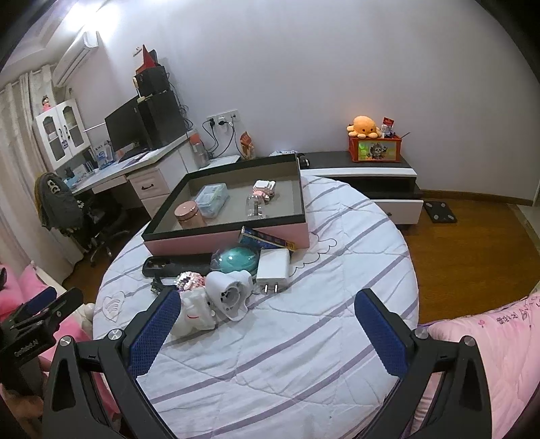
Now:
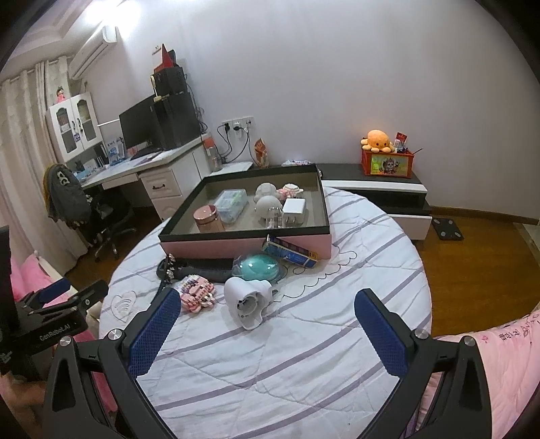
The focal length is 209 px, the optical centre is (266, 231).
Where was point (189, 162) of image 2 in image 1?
[176, 160]
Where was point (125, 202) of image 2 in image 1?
[116, 204]
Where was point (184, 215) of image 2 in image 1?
[167, 213]
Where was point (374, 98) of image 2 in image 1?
[359, 85]
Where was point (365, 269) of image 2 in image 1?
[345, 257]
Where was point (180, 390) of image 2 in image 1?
[166, 384]
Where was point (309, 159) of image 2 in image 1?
[296, 149]
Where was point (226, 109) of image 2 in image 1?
[210, 105]
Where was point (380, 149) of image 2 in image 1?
[367, 135]
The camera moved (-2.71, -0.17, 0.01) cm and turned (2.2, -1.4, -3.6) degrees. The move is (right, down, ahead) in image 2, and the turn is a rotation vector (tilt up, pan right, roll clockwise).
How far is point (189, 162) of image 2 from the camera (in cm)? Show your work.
In image 1: (176, 160)
Lens distortion: too large to triangulate
Depth ≈ 127.4 cm
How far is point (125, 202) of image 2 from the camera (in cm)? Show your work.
In image 1: (116, 204)
Lens distortion: too large to triangulate
Depth ≈ 173.5 cm
